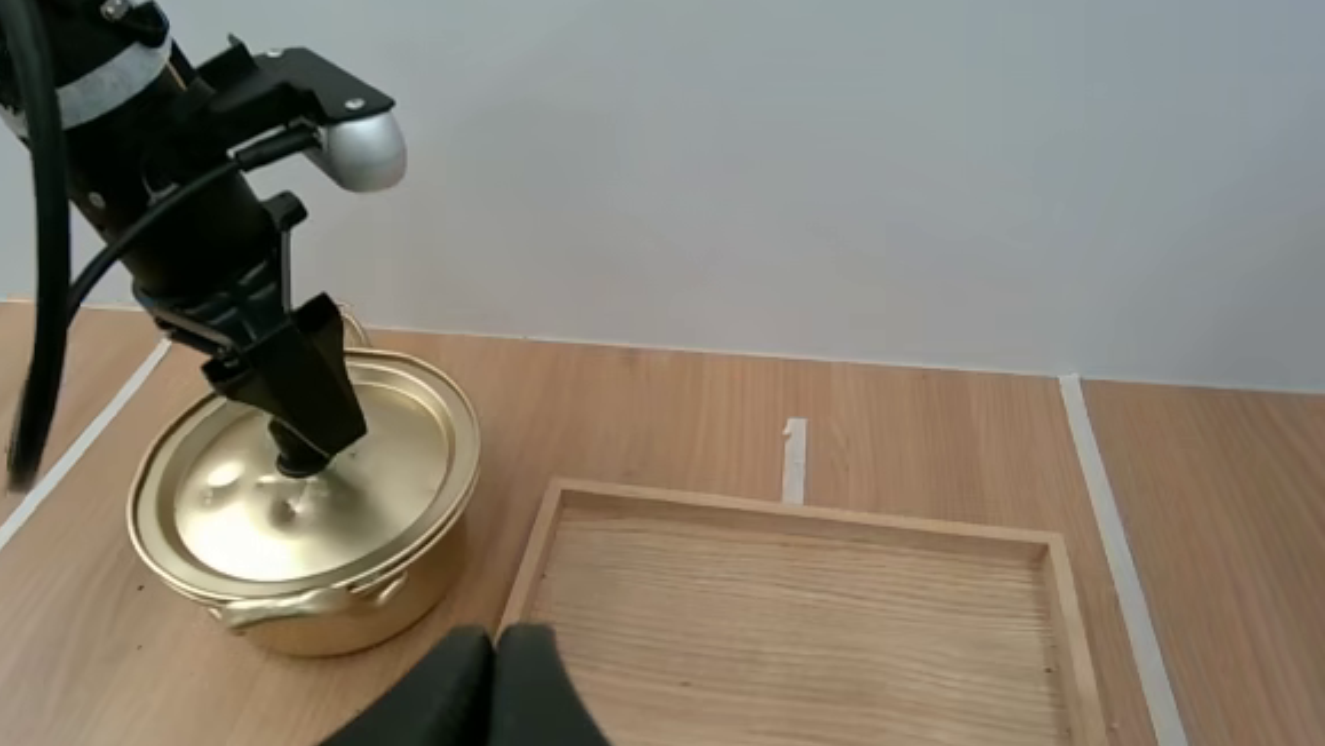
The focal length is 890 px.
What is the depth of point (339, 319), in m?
0.367
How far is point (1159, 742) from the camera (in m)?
0.377
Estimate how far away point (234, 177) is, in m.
0.325
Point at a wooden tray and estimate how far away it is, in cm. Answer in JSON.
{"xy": [870, 680], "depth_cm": 40.1}
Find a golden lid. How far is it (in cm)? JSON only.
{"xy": [229, 529], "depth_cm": 41.0}
